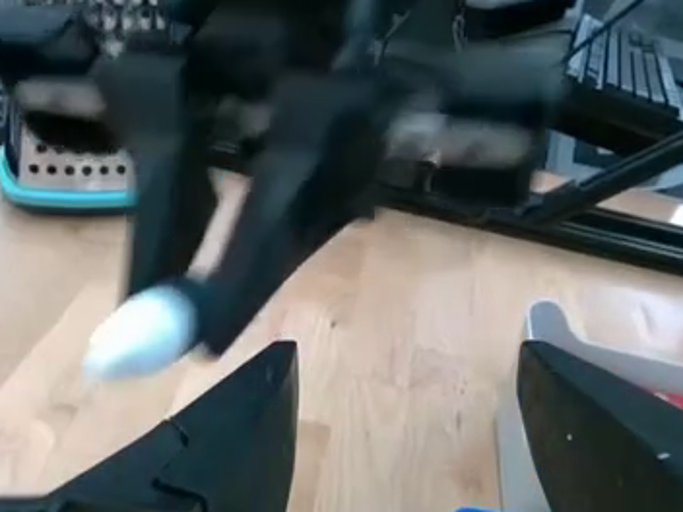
How far left/right must the TCP travel to sit in line with the cap at 142,334? No need to be exact.
6 centimetres left
Robot self-check: advance 1.6 centimetres in gripper direction; still short of the cap at 142,334? Write 1 for yes and 0 for no.
1
